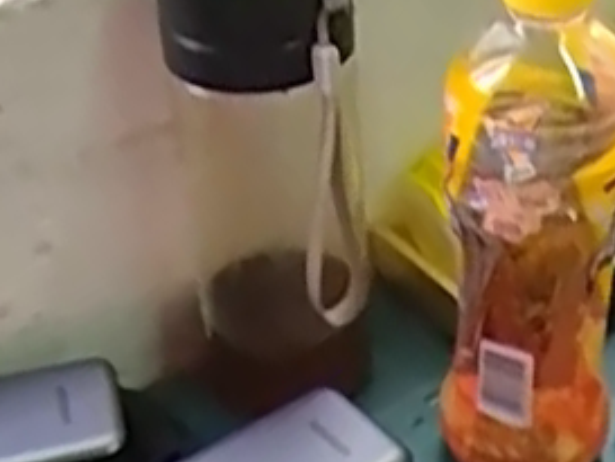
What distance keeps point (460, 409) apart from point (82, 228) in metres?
0.163

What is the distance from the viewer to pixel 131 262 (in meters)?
0.544

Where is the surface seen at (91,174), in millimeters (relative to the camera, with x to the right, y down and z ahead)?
(-82, -21, 507)

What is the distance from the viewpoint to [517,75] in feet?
1.398

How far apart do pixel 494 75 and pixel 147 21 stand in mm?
128

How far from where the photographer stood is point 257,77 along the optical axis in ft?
1.499

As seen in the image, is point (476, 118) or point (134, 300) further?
point (134, 300)

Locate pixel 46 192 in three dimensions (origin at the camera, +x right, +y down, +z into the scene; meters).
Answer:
(-0.099, -0.015, 0.507)

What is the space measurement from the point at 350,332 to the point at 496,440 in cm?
8.4

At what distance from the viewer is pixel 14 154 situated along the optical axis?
49.2 cm

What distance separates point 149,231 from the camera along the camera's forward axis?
0.537 meters

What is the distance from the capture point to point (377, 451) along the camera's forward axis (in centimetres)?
47.0

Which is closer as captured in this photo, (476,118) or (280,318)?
(476,118)

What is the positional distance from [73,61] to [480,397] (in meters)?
0.191

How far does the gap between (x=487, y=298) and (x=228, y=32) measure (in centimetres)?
13.0

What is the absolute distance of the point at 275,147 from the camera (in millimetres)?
528

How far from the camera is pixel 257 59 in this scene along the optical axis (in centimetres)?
44.8

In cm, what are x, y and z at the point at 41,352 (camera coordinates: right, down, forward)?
(-11.0, 5.0, 55.5)

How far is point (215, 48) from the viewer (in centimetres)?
44.5

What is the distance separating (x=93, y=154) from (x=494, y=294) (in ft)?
0.520
